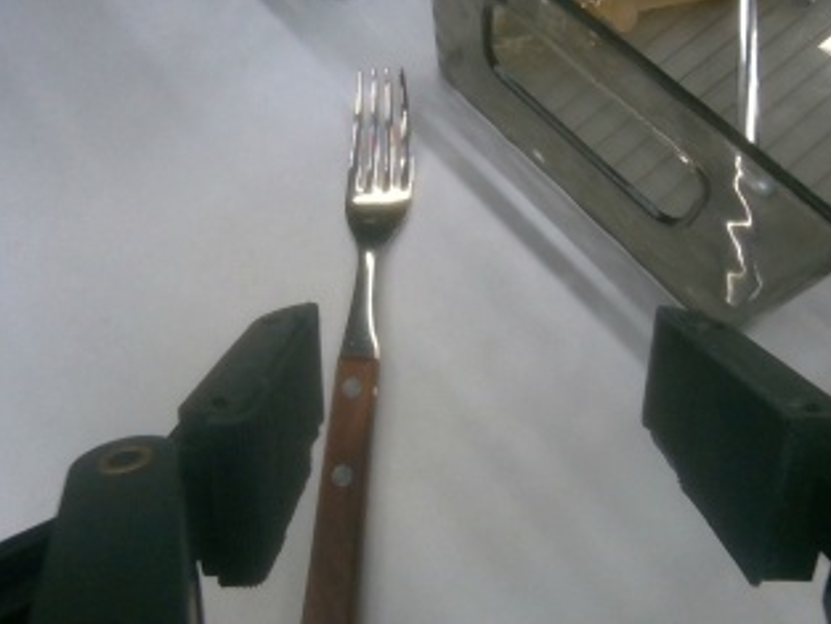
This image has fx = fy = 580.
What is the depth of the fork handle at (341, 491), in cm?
18.0
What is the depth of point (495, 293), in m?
0.197
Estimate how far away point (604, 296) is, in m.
0.194
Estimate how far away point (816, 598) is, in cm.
16.0
